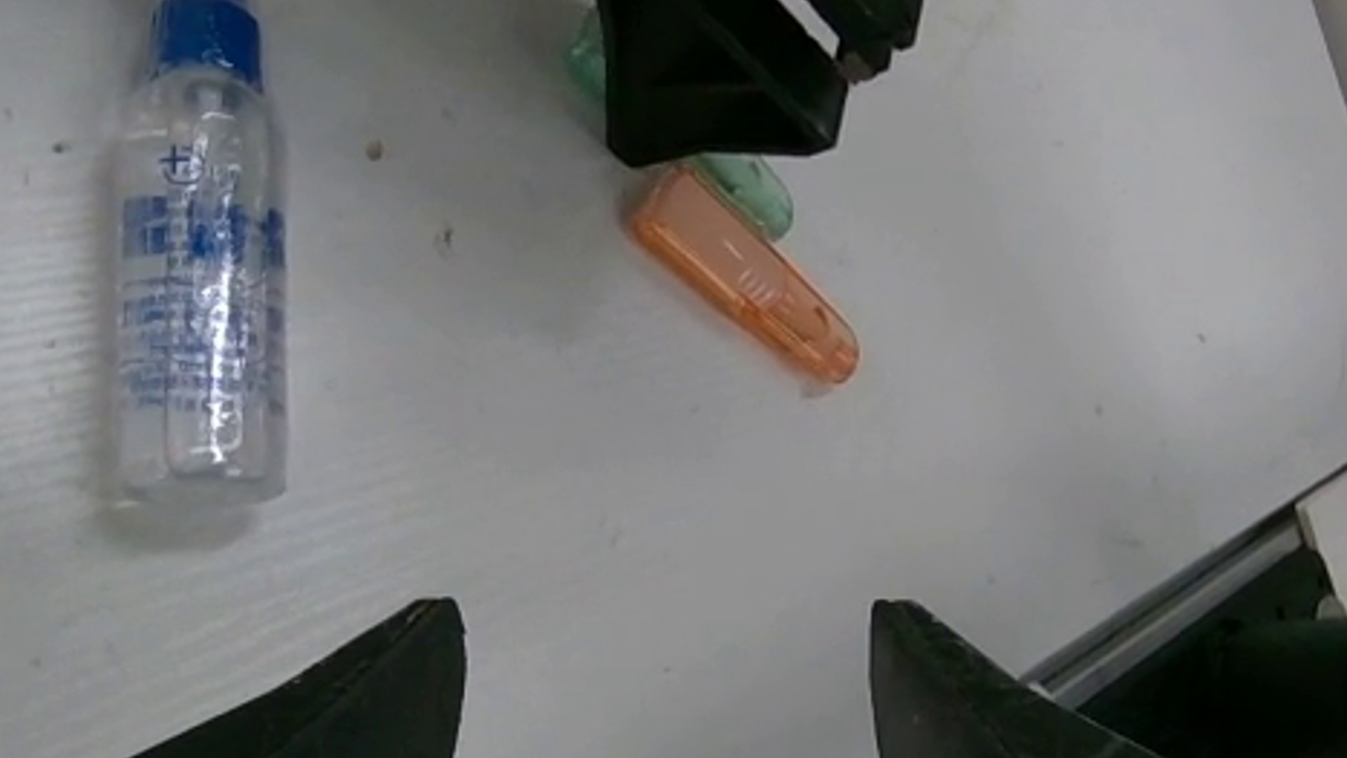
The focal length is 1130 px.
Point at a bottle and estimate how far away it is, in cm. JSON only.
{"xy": [197, 188], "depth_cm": 23.1}
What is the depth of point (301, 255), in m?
0.267
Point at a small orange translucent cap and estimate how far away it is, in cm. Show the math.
Location: (685, 223)
Opposite edges: (649, 192), (847, 377)
Size in the image = √((847 - 649)² + (377 - 192)²) = 271 px
Physical size ≈ 8.4 cm
Depth = focal length · physical size / size in the image = 1130 · 8.4 / 271 = 35.0 cm
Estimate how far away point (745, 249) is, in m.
0.331
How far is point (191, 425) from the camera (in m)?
0.223
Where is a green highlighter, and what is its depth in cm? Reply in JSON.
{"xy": [742, 180], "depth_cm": 33.7}
